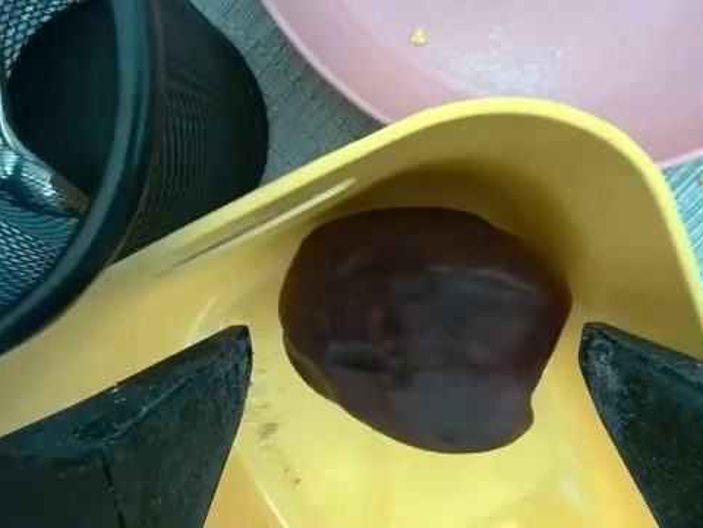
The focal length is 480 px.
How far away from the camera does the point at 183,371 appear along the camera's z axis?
0.082 m

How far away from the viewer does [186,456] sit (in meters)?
0.079

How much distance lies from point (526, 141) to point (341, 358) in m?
0.066

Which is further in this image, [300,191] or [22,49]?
[22,49]

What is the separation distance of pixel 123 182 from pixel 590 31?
0.143 m

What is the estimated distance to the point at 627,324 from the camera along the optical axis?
0.373 ft

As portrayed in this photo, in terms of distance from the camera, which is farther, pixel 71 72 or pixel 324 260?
pixel 71 72

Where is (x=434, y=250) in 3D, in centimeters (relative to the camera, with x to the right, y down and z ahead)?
(1.9, -0.3, 11.0)

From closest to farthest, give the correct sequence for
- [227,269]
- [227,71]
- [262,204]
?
[262,204] → [227,71] → [227,269]

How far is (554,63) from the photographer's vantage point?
0.141 metres

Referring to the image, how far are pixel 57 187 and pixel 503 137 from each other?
0.314 ft

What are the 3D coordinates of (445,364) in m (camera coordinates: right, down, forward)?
(0.022, 0.024, 0.110)

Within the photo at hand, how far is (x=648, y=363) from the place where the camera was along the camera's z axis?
0.081 meters

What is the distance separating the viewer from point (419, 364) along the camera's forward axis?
0.111 m

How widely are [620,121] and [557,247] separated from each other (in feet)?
0.145

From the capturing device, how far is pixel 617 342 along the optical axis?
0.297 feet

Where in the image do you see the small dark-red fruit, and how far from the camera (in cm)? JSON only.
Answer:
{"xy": [425, 326], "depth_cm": 11.0}

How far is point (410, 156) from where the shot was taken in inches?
3.99
